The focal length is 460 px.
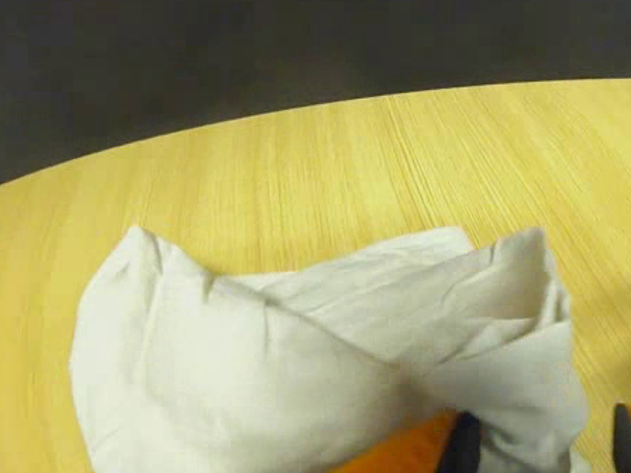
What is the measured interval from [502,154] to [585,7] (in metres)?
0.20

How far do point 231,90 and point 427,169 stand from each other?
0.690 feet

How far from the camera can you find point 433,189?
0.37 m

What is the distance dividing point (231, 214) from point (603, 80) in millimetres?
447

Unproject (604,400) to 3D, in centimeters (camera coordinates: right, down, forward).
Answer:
(16.7, 12.2, 22.1)

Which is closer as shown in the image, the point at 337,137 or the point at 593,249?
the point at 593,249

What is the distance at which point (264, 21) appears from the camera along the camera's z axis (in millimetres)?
353

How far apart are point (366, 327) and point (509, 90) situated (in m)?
0.34

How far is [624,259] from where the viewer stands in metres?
0.28

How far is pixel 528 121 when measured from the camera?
1.306 feet

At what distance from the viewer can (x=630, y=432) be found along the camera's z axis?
10.0 cm

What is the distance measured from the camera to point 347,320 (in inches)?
10.83

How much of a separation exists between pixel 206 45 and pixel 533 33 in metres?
0.32

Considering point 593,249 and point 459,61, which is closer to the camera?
point 593,249

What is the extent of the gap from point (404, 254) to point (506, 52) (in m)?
0.28

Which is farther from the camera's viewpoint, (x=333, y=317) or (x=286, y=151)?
(x=286, y=151)

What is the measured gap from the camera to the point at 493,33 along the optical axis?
0.38 meters

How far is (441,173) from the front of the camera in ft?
1.24

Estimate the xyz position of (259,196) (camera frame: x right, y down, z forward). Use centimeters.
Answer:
(-5.2, -3.9, 40.8)

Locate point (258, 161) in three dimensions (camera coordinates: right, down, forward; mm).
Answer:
(-59, -78, 432)

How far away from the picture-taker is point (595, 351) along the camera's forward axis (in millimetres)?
243
